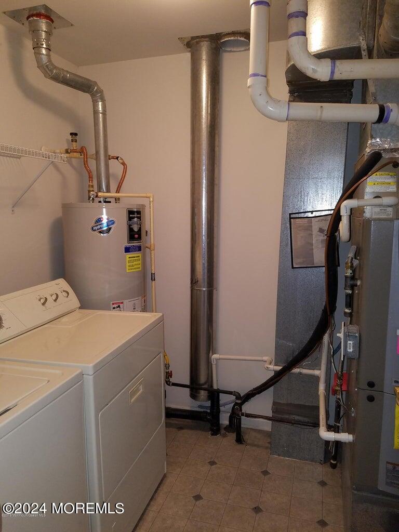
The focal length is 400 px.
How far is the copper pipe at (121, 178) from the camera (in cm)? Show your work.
Edges: (111, 155), (119, 193)
True size: about 24.8 cm
Size in pixels = sqrt((119 - 111)^2 + (193 - 155)^2) = 39 px
Distance from the camera = focal length * true size / size in pixels = 400 * 24.8 / 39 = 254.4 cm
